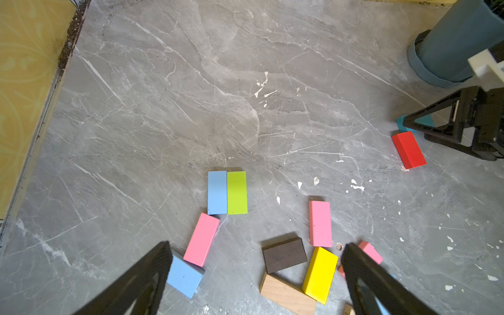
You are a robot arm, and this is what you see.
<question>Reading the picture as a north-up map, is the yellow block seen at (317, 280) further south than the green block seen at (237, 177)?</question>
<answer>yes</answer>
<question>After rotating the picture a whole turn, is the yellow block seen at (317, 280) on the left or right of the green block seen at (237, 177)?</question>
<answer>right</answer>
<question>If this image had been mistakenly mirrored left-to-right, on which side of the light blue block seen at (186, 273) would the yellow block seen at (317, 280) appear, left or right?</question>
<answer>left</answer>
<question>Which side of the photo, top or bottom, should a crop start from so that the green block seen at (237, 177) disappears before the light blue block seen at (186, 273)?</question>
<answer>top</answer>
